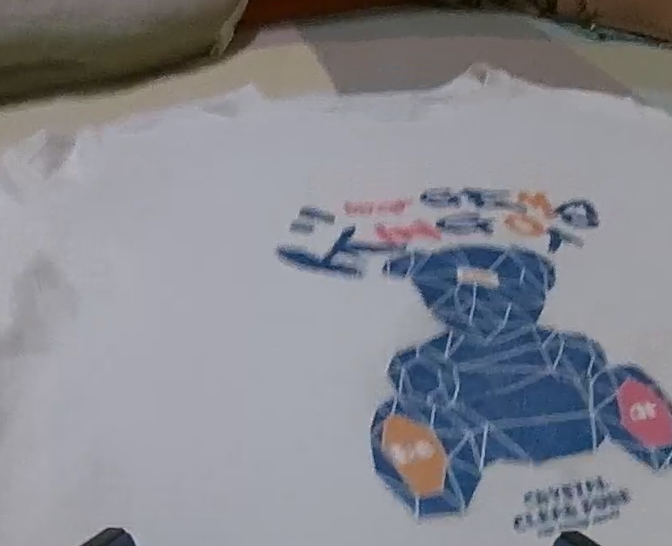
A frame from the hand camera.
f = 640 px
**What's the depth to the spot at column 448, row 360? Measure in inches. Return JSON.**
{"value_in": 8.2}

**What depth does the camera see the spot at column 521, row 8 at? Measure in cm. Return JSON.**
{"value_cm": 66.5}

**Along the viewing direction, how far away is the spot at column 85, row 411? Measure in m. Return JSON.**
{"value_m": 0.191}

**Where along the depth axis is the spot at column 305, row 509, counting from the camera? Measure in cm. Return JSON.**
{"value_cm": 16.2}

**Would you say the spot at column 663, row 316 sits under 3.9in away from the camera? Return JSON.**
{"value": false}

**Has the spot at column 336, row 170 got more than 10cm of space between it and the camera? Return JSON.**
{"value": true}

